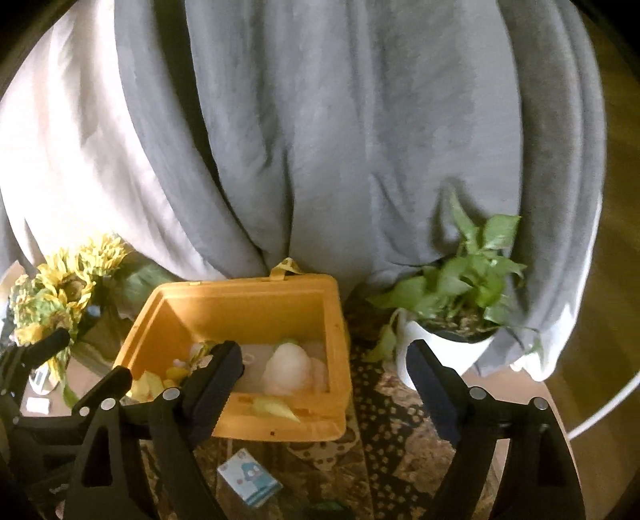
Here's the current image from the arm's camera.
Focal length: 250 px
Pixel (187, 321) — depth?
375 millimetres

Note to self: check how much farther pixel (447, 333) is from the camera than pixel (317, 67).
72 millimetres

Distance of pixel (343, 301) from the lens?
413 millimetres

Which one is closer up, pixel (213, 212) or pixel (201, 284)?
pixel (213, 212)

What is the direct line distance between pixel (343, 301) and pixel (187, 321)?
272 millimetres

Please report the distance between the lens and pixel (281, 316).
373 millimetres

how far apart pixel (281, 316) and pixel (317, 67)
333 millimetres

